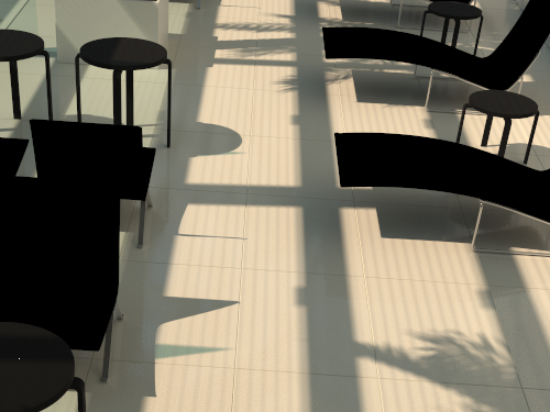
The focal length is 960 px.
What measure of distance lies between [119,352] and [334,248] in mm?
1927

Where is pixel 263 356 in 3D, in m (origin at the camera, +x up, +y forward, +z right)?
(-0.87, 5.52, -0.07)

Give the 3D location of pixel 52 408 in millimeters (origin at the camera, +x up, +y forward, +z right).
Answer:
(-1063, 4942, -1179)

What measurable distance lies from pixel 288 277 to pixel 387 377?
119cm

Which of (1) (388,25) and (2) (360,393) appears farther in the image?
(1) (388,25)

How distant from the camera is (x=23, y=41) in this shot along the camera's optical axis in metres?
7.79

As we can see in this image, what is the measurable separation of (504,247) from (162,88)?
12.6 ft

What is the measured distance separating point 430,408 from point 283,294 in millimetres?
1351

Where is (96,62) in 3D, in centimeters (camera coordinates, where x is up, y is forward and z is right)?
(107, 749, -136)

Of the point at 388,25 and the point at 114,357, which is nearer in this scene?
the point at 114,357

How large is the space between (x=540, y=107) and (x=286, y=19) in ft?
11.0

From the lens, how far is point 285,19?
38.0 feet

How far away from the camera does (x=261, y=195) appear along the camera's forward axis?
743cm

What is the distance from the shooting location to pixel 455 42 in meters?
10.3

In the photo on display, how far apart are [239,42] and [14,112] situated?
3.12 meters

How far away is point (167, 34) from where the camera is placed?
10562mm

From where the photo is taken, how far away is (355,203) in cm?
741

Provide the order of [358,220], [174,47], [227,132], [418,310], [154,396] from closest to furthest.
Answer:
1. [154,396]
2. [418,310]
3. [358,220]
4. [227,132]
5. [174,47]

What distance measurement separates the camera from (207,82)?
375 inches

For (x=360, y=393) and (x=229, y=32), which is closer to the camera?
(x=360, y=393)

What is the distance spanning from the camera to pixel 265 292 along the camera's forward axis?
6.15 m

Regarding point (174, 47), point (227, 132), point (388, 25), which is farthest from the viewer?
point (388, 25)

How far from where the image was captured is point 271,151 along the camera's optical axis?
322 inches
